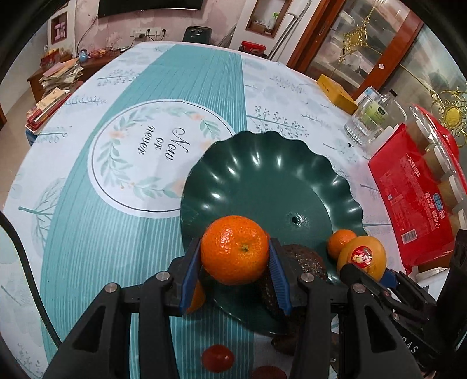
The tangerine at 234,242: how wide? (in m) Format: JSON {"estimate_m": 0.042}
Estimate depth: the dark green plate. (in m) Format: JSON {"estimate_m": 0.217}
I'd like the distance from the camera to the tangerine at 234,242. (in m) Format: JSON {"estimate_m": 0.100}
